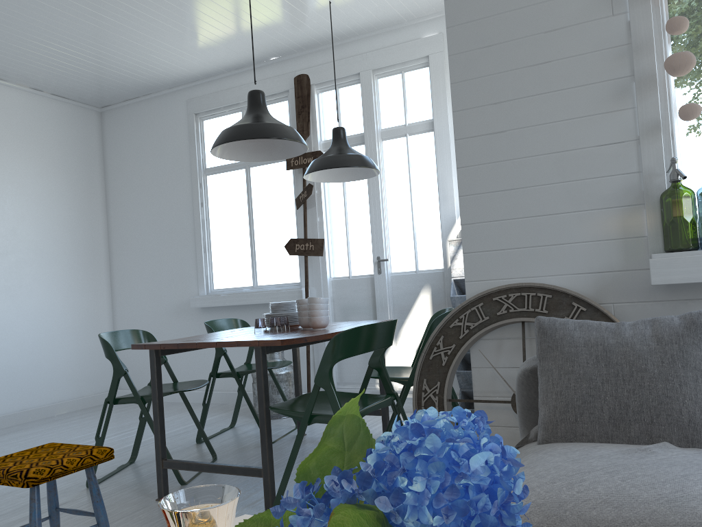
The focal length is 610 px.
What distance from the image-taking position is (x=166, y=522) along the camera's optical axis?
2.36ft

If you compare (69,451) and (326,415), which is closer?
(69,451)

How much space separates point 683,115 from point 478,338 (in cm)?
135

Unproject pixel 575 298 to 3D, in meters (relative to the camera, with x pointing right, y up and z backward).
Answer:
(1.05, -0.11, -2.83)

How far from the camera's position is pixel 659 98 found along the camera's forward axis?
2.75 metres

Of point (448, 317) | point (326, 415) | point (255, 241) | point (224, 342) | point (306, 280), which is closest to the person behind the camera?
point (326, 415)

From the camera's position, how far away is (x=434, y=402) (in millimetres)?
3080

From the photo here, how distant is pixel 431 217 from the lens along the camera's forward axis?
577 centimetres

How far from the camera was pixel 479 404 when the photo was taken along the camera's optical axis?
3.12 metres

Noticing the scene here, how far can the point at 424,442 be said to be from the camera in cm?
40

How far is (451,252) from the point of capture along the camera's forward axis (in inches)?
195

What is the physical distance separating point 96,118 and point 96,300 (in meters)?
2.28

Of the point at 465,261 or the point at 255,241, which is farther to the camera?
the point at 255,241

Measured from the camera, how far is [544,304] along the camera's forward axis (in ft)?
9.48

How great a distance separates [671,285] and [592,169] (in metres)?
0.64

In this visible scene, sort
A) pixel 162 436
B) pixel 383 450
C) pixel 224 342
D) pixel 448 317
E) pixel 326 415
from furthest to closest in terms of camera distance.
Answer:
pixel 162 436 > pixel 224 342 > pixel 448 317 > pixel 326 415 > pixel 383 450

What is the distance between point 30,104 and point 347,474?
7642 mm

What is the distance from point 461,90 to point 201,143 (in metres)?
4.52

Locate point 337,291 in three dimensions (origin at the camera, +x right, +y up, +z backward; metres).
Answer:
(-0.14, -0.17, -6.21)

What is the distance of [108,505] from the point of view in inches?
141

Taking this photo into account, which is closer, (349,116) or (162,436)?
(162,436)

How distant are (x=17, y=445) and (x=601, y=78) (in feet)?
17.7

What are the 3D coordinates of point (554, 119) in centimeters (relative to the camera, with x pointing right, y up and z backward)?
(99, 75, -294)
